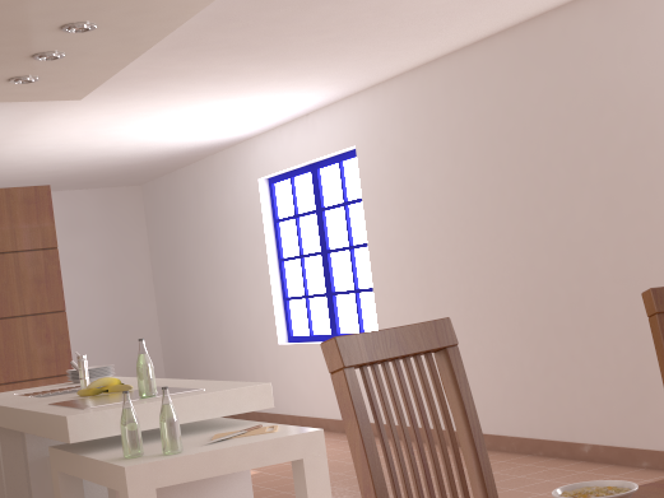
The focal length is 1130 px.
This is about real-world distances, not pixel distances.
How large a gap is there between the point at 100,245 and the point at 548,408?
22.2 feet

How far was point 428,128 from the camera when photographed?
7.38 m

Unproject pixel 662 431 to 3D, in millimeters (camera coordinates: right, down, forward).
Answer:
(1696, 936, 5752)

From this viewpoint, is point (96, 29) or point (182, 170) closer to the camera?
point (96, 29)

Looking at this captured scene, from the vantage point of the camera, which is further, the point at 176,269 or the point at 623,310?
the point at 176,269

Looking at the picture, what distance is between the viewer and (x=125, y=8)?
4.60 meters

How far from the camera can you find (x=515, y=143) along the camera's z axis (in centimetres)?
661

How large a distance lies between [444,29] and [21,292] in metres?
3.02

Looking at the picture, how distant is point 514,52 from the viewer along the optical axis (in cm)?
655

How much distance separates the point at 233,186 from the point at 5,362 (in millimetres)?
3690

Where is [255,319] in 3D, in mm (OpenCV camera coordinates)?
(-681, 626, 10067)

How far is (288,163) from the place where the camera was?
921 cm

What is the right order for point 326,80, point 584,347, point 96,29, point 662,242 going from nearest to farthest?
point 96,29, point 662,242, point 584,347, point 326,80

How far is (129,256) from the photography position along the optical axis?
12.3 metres

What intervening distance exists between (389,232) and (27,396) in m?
3.22

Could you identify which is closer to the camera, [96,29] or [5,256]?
[96,29]

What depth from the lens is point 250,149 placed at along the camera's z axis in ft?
32.2

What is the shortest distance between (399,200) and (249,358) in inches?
121

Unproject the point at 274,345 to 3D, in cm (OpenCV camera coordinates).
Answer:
(-50, 84, 977)

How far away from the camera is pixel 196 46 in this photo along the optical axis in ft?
19.9

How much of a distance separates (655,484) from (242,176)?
827 centimetres

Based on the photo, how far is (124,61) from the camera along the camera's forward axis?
18.3 feet

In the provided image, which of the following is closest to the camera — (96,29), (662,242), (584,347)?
(96,29)
